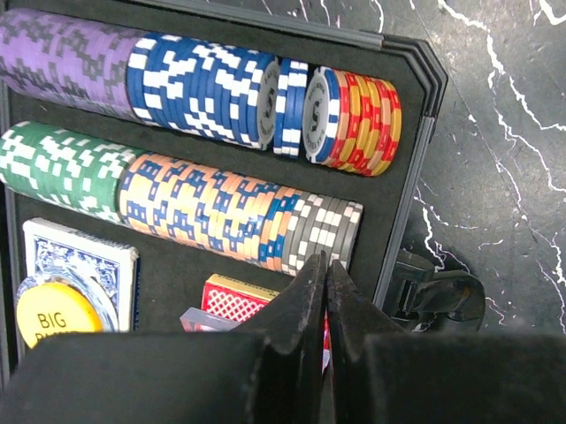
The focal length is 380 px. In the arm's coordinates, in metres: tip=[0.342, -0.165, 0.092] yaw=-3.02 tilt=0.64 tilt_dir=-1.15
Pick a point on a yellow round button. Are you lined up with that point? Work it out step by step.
Yellow round button: at (52, 313)
Where the gripper would land if lowered straight down: (330, 251)
Error right in the picture ≈ -0.142 m
Error up in the picture ≈ -0.043 m
Picture right, in the arm's axes = (cos(yaw), sin(yaw)) = (cos(-3.02), sin(-3.02)) = (-0.993, -0.121)
Picture up, in the arm's axes = (-sin(yaw), cos(yaw)) = (0.121, -0.993)
Move = error right × picture right + error up × picture up = -0.142 × (-0.993, -0.121) + (-0.043) × (0.121, -0.993) = (0.136, 0.060) m
Target = tip + move = (0.342, -0.165) + (0.136, 0.060) = (0.478, -0.105) m
Distance to move = √(0.136² + 0.060²) = 0.149 m
Lined up (within 0.02 m)? 0.149 ≥ 0.02, so no
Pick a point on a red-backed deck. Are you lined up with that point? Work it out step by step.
Red-backed deck: at (232, 299)
Where the gripper would land if lowered straight down: (330, 251)
Error right in the picture ≈ -0.048 m
Error up in the picture ≈ -0.030 m
Picture right, in the arm's axes = (cos(yaw), sin(yaw)) = (cos(-3.02), sin(-3.02)) = (-0.993, -0.121)
Picture up, in the arm's axes = (-sin(yaw), cos(yaw)) = (0.121, -0.993)
Move = error right × picture right + error up × picture up = -0.048 × (-0.993, -0.121) + (-0.030) × (0.121, -0.993) = (0.044, 0.036) m
Target = tip + move = (0.342, -0.165) + (0.044, 0.036) = (0.386, -0.129) m
Distance to move = √(0.044² + 0.036²) = 0.057 m
Lined up (within 0.02 m)? 0.057 ≥ 0.02, so no
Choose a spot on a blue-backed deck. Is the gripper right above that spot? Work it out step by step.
Blue-backed deck: at (78, 256)
Where the gripper would land if lowered straight down: (330, 251)
Error right in the picture ≈ -0.136 m
Error up in the picture ≈ -0.018 m
Picture right, in the arm's axes = (cos(yaw), sin(yaw)) = (cos(-3.02), sin(-3.02)) = (-0.993, -0.121)
Picture up, in the arm's axes = (-sin(yaw), cos(yaw)) = (0.121, -0.993)
Move = error right × picture right + error up × picture up = -0.136 × (-0.993, -0.121) + (-0.018) × (0.121, -0.993) = (0.133, 0.034) m
Target = tip + move = (0.342, -0.165) + (0.133, 0.034) = (0.475, -0.131) m
Distance to move = √(0.133² + 0.034²) = 0.137 m
Lined up (within 0.02 m)? 0.137 ≥ 0.02, so no
